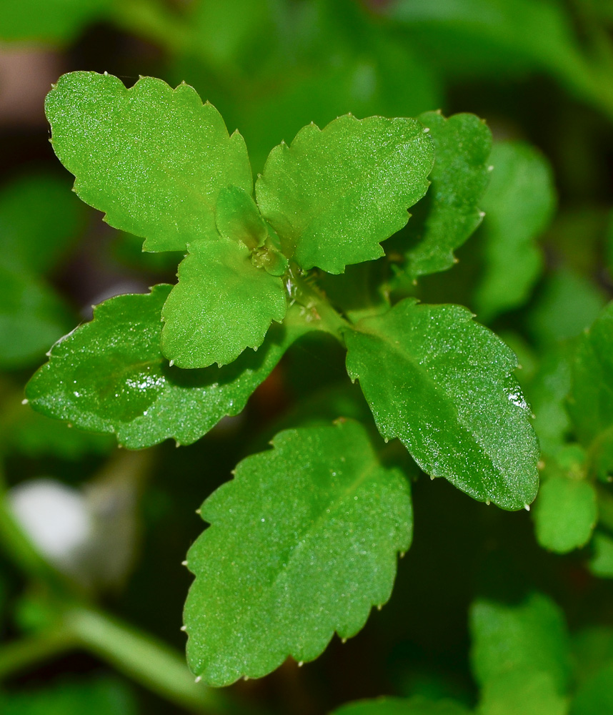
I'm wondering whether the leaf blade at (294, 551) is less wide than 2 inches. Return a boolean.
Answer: True
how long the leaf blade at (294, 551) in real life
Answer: Physically, the leaf blade at (294, 551) is about 1.3 inches in length.
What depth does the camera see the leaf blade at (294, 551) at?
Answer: The leaf blade at (294, 551) lies at roughly 5.7 inches from the camera.
